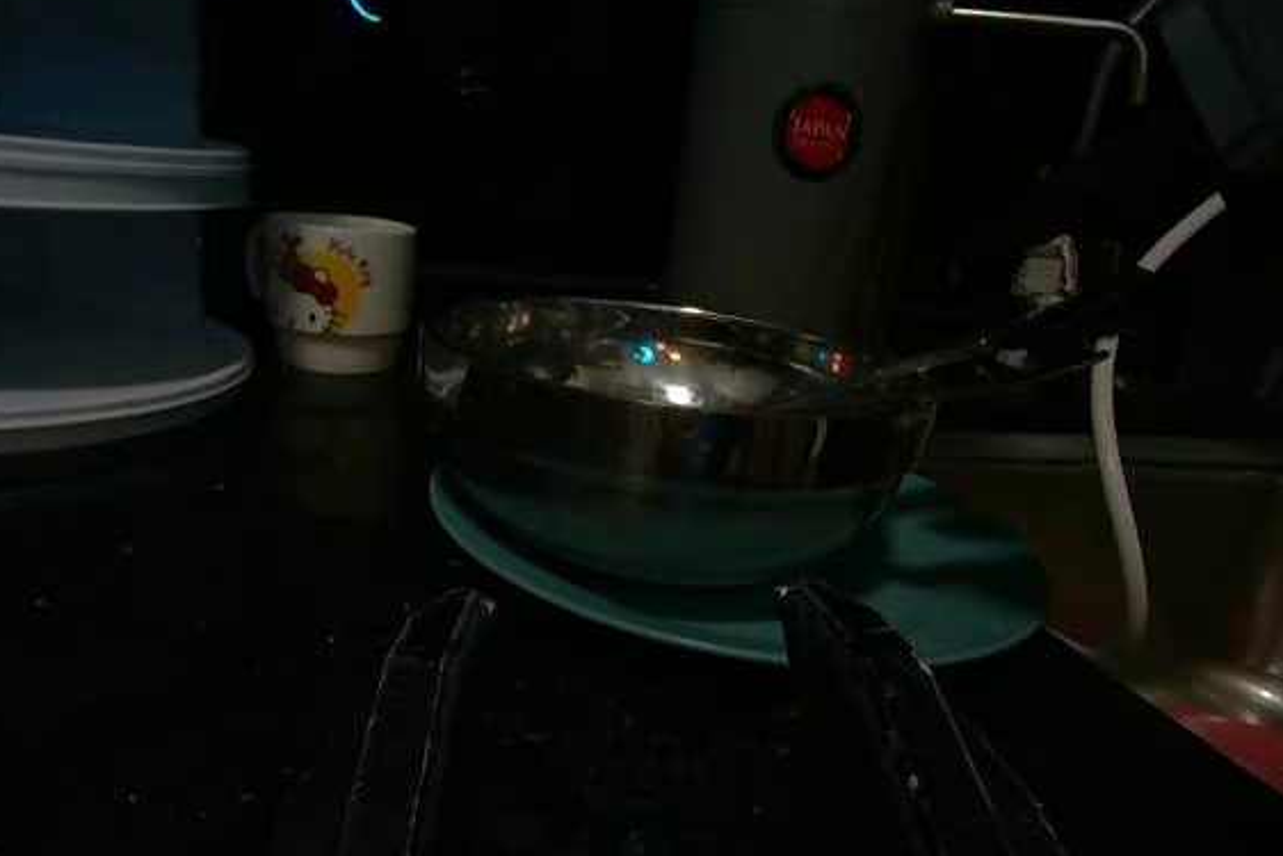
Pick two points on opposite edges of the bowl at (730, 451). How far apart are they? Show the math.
Physical size ≈ 14.3 cm
Endpoints: (443, 419), (908, 471)
Size in the image = √((908 − 443)² + (471 − 419)²) = 468 px
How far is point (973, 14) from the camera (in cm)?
49.8
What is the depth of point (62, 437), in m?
0.377
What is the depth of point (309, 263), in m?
0.497
